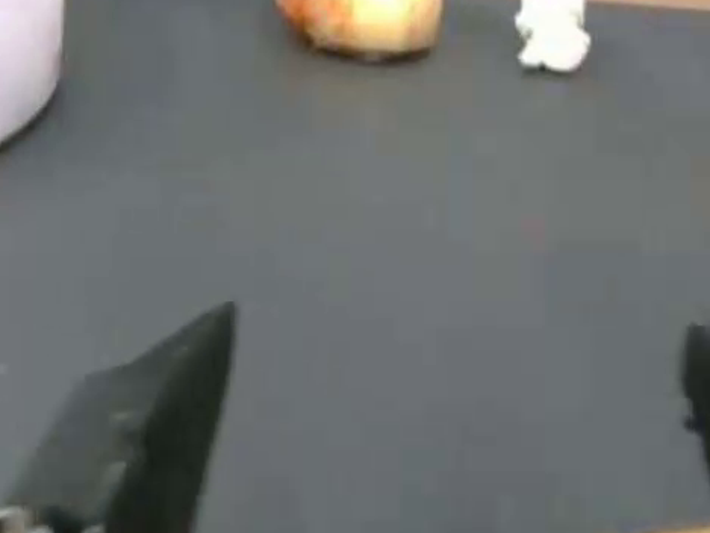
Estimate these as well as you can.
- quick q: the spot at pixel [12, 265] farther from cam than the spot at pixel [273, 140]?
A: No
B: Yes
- A: No
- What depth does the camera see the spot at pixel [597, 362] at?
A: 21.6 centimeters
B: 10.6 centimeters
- A: 21.6 centimeters
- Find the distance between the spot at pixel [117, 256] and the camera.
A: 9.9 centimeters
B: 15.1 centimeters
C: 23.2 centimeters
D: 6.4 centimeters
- C: 23.2 centimeters
